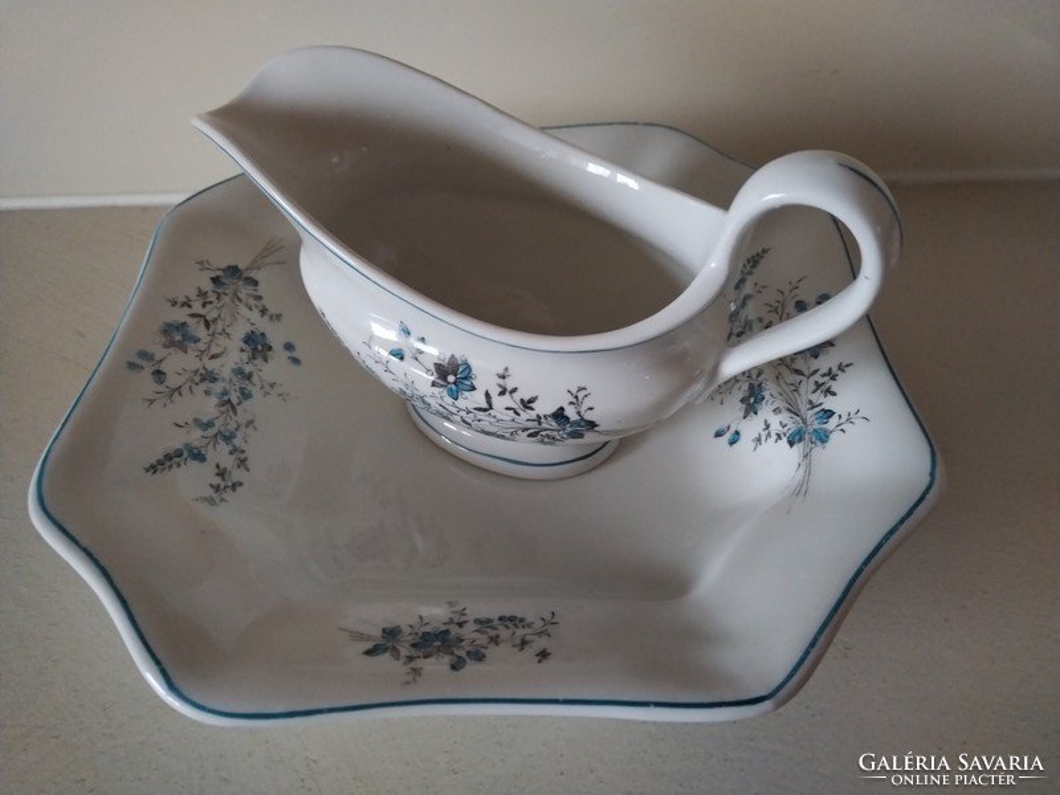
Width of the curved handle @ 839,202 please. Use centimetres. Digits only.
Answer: 5.6
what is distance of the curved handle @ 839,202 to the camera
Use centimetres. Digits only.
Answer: 33.2
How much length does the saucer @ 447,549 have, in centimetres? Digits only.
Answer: 24.7
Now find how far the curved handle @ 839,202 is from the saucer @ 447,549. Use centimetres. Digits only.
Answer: 14.4
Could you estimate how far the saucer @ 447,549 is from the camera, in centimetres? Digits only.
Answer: 39.0
